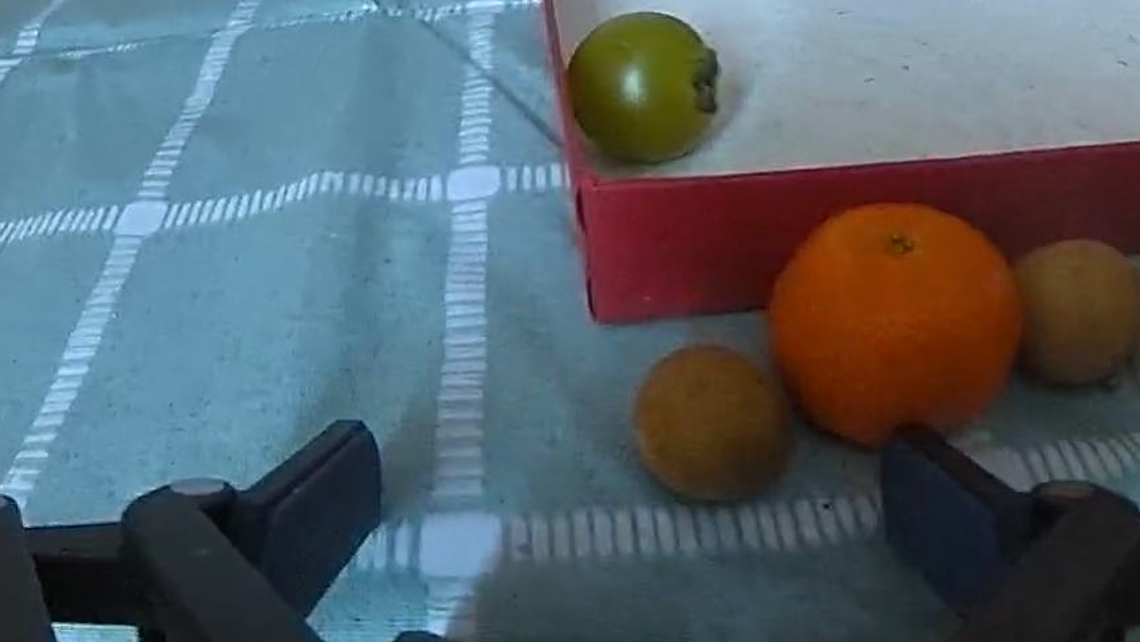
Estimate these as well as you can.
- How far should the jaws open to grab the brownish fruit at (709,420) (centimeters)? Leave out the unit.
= 2.4
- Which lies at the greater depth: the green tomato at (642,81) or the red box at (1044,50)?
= red box
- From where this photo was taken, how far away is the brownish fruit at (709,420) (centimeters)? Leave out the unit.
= 15.2
